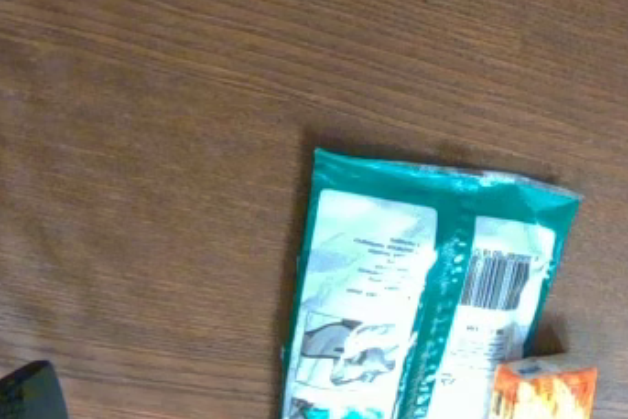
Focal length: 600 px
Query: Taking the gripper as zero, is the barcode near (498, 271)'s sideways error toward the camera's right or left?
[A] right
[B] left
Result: A
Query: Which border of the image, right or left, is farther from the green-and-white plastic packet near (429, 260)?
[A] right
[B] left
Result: B
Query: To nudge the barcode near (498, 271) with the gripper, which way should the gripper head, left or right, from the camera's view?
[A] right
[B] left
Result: A
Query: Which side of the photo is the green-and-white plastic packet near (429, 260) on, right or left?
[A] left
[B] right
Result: B
